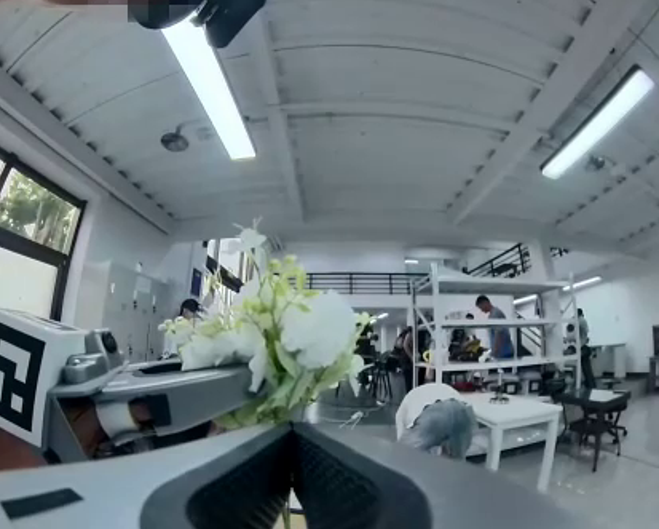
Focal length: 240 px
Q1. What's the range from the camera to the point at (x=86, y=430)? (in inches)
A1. 3.0 in

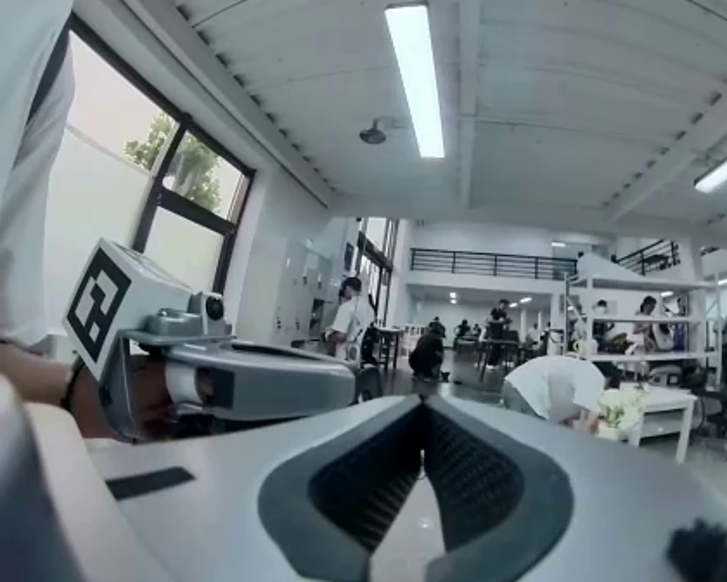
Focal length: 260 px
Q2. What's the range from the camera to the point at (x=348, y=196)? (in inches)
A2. 143.4 in

